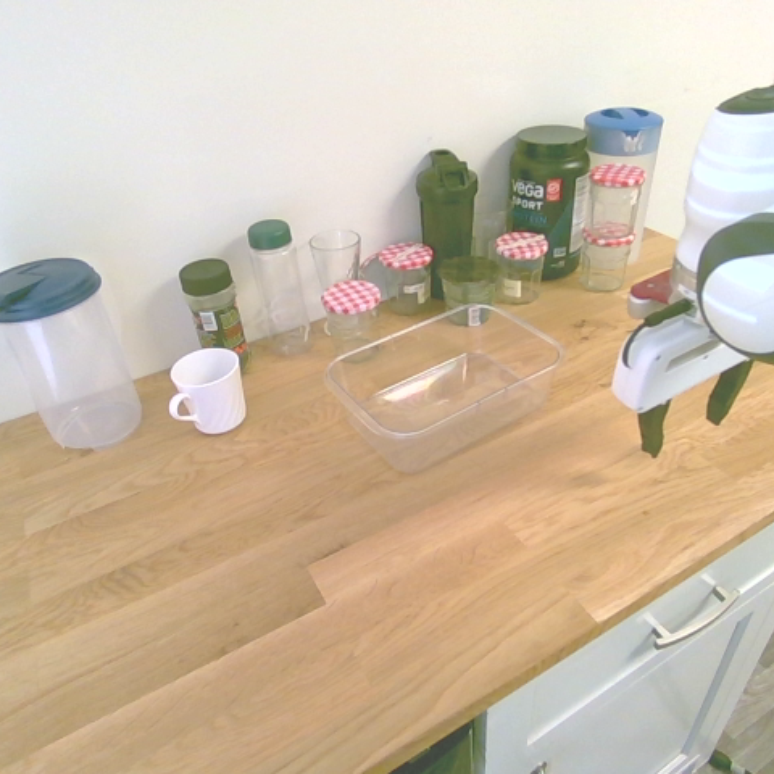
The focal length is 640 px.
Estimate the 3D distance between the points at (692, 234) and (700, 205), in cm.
2.9
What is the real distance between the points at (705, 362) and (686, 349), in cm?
4.0
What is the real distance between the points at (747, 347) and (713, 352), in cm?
17.4
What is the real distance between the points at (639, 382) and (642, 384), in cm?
0.4
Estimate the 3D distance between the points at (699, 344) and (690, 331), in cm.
2.6
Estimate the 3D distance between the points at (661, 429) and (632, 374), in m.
0.105
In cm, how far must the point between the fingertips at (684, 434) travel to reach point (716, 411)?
4.2
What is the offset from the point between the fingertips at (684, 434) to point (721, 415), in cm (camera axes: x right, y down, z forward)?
3.7, -2.1, -0.5
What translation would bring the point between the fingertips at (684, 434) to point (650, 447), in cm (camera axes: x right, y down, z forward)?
-4.4, 1.2, -2.1
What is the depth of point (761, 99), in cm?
44.7
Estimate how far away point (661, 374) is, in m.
0.559
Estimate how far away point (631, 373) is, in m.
0.557
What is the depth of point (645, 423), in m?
0.637
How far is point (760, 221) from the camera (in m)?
0.386
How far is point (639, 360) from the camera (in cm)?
54.5
